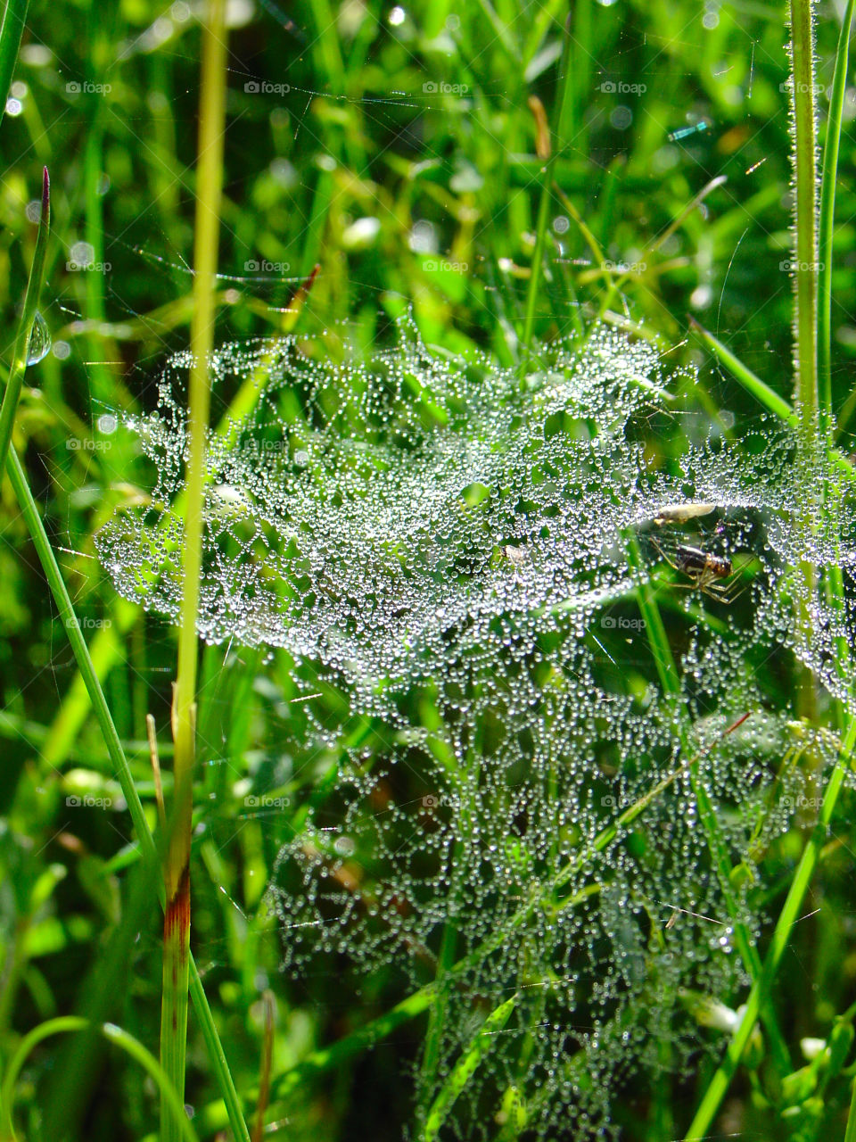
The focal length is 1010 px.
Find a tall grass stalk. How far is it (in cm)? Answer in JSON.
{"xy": [548, 193], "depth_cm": 15.0}
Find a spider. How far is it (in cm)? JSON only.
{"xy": [703, 571], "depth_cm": 14.5}
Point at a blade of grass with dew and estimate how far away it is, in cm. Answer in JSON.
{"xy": [465, 964], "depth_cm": 14.2}
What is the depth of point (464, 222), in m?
0.163
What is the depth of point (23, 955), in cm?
14.5
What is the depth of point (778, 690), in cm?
14.6
